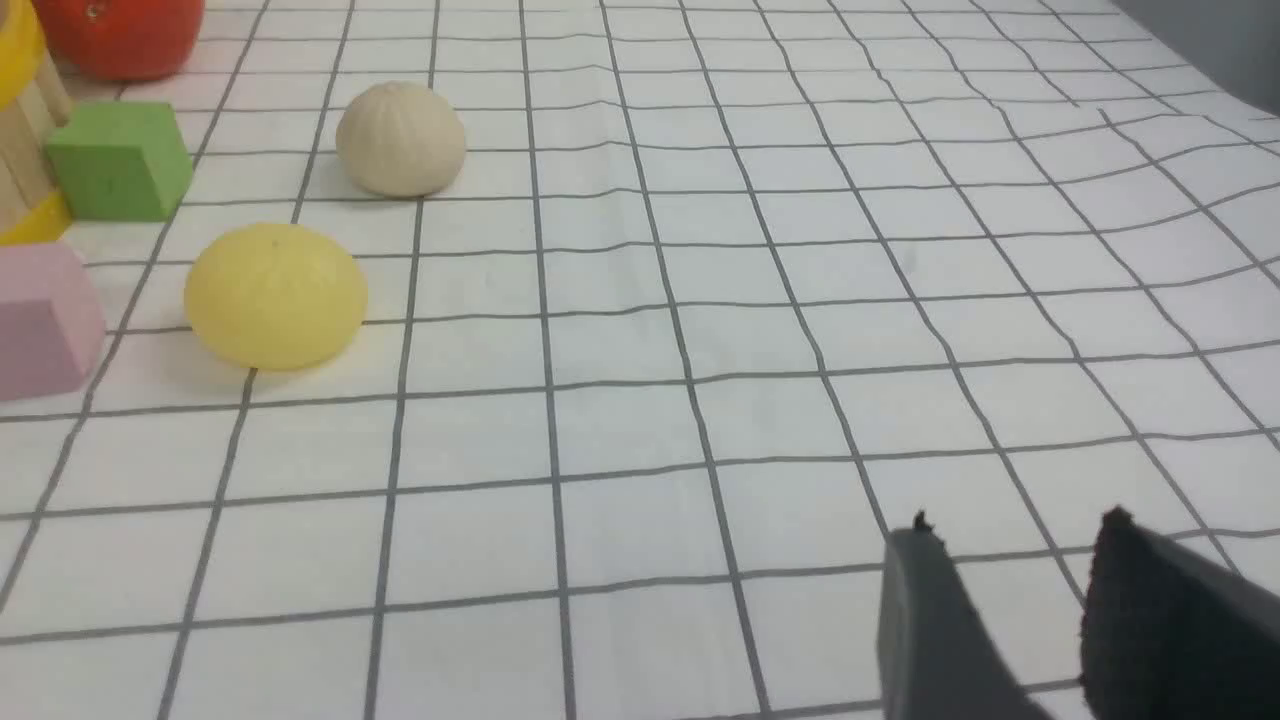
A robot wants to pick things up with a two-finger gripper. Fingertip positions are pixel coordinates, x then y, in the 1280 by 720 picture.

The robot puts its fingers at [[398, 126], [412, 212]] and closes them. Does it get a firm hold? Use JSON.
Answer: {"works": true}

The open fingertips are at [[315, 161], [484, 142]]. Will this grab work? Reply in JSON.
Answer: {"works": true}

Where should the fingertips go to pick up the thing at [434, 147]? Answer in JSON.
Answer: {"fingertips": [[303, 191], [510, 150]]}

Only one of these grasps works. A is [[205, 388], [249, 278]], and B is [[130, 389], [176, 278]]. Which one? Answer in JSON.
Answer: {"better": "A", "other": "misses"}

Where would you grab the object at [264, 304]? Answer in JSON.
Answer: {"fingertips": [[159, 346], [402, 304]]}

